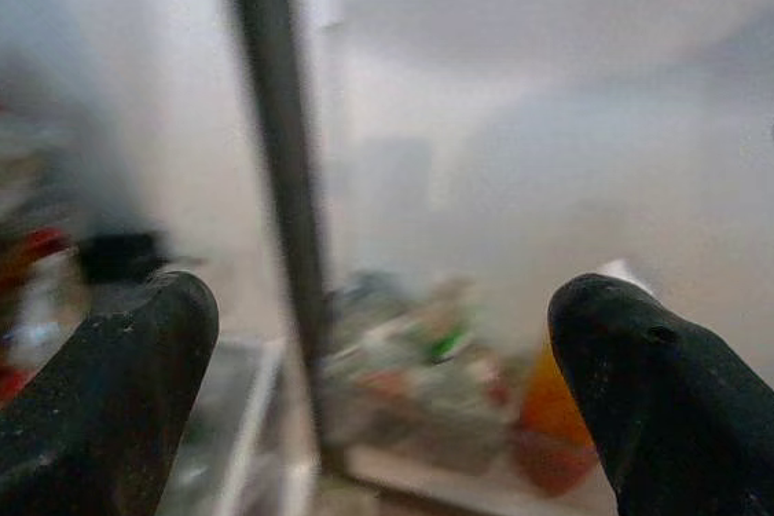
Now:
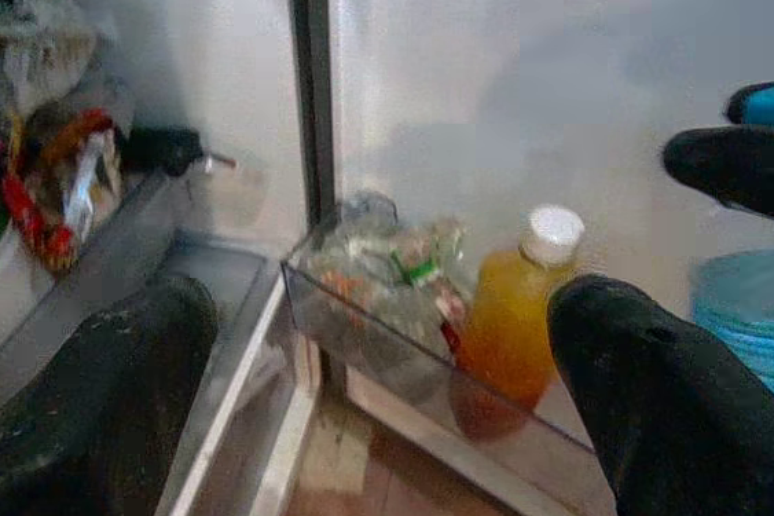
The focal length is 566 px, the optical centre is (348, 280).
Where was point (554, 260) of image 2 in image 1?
hidden
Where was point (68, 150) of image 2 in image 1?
[15, 278]
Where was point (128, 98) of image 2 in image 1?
[79, 211]
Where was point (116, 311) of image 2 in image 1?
on the gripper
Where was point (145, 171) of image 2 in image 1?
[105, 283]
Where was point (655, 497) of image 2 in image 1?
on the gripper
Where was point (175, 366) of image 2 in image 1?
on the gripper
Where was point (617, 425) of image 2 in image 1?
on the gripper
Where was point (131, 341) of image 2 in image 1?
on the gripper
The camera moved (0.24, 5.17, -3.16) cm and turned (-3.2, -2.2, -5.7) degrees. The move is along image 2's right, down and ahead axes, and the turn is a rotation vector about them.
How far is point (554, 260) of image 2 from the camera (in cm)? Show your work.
Match in image 1: hidden, so can't triangulate
Depth by eye ~ 31.5 cm
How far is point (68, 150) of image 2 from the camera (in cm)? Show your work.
Match in image 1: (15, 278)
Lens distortion: small
Corrected for the turn = (15, 278) rotated by (3.2, 2.2, 5.7) degrees = (46, 215)
Parallax in y = 215 - 150 = 65 px
Pixels from centre = 215 - 280 = -65 px
Depth = (focal length * move down - pixels from centre * move ahead) / parallax = (566 * 5.17 - (-65) * (-3.16)) / 65 = (2926.22 - 205.4) / 65 = 2720.82 / 65 = 41.9 cm
